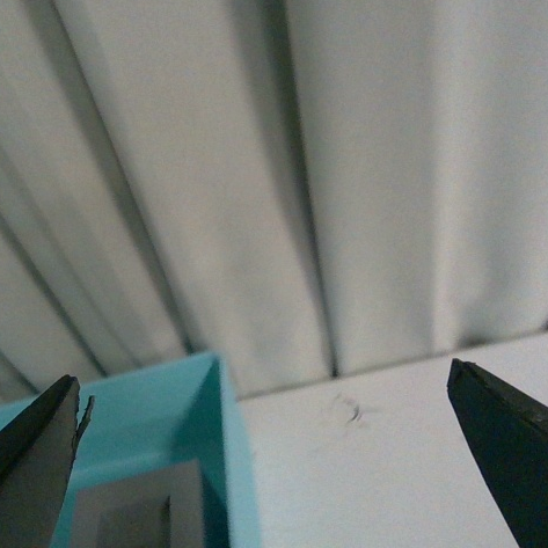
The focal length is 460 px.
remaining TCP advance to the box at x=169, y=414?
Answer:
20.4 cm
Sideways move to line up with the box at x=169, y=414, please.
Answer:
4.1 cm left
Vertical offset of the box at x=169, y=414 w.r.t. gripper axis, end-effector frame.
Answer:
22.8 cm down
